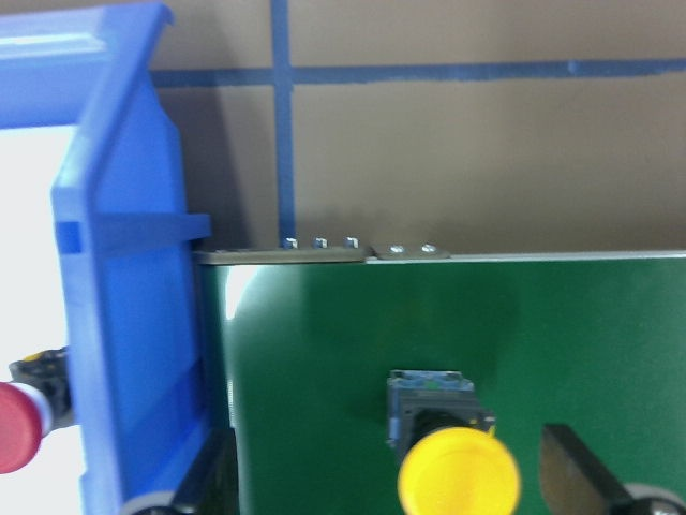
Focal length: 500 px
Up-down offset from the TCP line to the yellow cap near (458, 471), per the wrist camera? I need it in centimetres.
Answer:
down by 1.6 cm
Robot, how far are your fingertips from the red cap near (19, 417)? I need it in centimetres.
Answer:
14.5 cm
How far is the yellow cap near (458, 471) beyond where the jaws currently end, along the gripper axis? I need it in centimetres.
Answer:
0.7 cm
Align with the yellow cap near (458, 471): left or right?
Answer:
right
